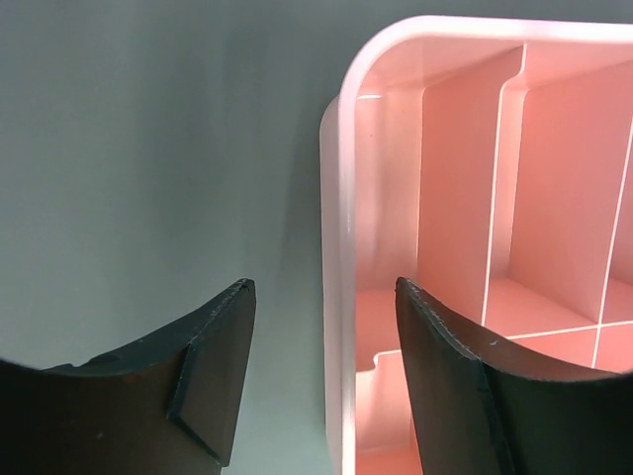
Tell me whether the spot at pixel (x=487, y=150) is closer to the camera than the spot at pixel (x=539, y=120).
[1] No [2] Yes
2
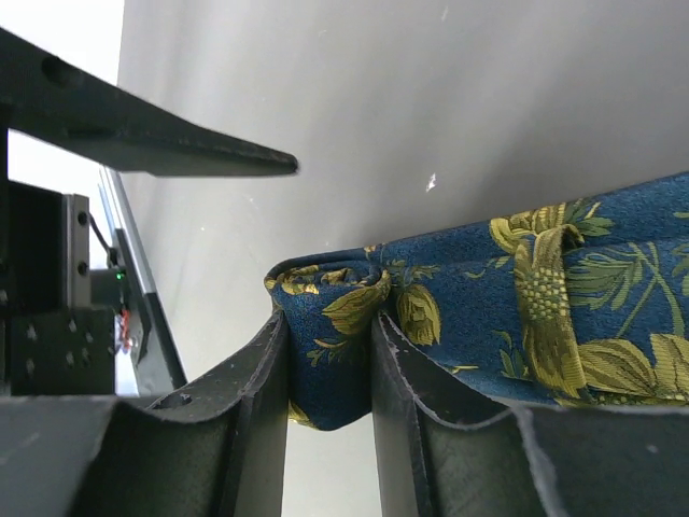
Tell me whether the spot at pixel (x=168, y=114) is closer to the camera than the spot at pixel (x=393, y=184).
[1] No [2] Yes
2
